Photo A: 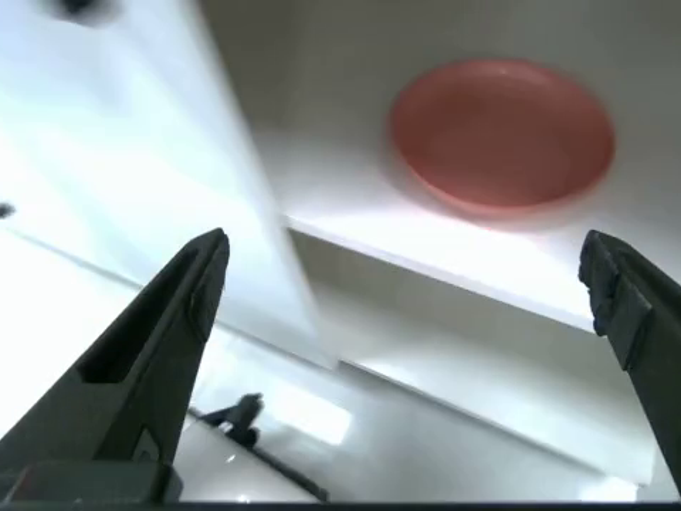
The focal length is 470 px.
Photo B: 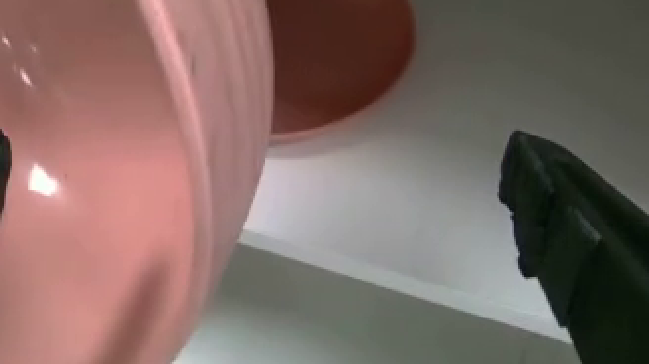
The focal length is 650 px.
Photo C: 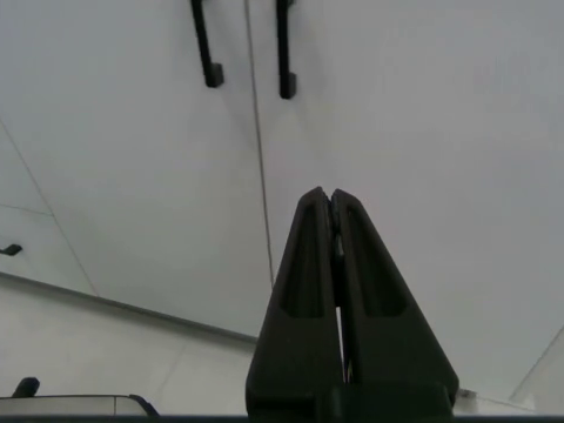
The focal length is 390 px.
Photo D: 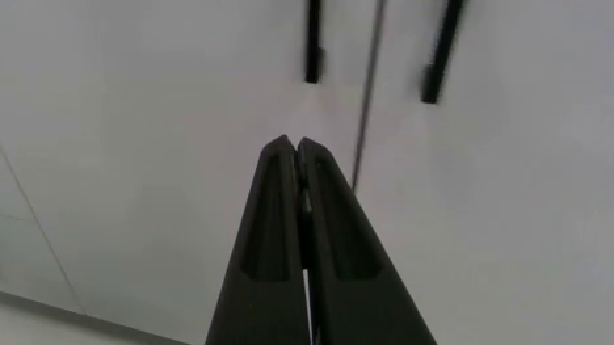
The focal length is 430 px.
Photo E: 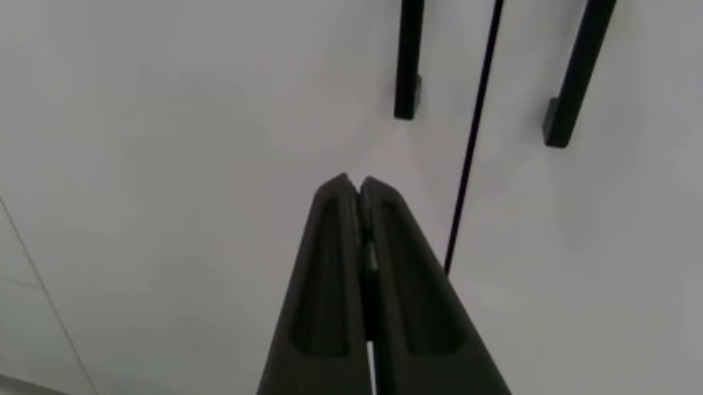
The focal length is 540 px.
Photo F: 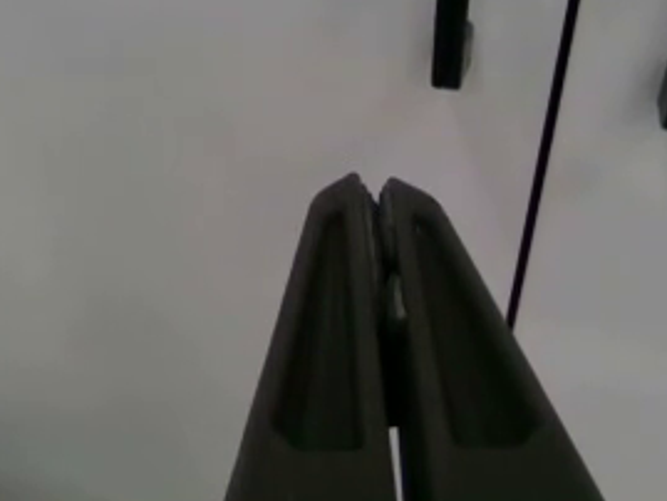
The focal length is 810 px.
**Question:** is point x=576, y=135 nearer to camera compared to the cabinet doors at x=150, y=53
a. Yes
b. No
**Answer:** a

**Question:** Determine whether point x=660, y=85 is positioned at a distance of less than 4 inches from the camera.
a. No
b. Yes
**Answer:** a

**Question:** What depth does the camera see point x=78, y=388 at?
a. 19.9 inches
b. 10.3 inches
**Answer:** a

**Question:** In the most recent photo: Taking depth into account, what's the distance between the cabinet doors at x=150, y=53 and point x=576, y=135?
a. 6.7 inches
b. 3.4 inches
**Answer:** a

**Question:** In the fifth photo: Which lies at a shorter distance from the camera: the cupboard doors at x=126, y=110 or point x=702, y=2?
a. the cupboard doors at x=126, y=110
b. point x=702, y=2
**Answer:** b

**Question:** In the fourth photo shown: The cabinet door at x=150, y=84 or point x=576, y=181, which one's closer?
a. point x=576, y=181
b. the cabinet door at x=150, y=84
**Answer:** a

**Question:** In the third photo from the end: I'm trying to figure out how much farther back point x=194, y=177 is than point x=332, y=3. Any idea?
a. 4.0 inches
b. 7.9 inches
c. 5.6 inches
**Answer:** c

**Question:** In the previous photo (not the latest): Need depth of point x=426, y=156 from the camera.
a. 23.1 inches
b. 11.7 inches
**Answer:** b

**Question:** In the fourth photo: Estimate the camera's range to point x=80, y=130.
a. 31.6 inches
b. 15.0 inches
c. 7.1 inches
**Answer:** b

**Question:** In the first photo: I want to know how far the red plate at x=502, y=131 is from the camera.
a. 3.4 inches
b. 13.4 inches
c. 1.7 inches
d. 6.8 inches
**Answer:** b

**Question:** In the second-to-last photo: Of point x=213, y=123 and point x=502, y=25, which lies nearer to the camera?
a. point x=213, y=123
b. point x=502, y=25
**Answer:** b

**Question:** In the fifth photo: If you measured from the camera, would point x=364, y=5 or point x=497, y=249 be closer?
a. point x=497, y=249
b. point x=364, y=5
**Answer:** b

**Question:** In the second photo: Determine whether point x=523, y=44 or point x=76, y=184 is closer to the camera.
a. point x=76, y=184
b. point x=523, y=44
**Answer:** a

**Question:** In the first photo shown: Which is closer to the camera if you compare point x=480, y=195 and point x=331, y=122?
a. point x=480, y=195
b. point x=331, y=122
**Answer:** a

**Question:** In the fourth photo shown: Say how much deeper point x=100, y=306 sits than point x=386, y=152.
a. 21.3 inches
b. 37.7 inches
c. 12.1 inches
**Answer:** c

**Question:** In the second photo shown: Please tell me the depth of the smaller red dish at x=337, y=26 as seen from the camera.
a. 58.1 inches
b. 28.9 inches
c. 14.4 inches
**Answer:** c

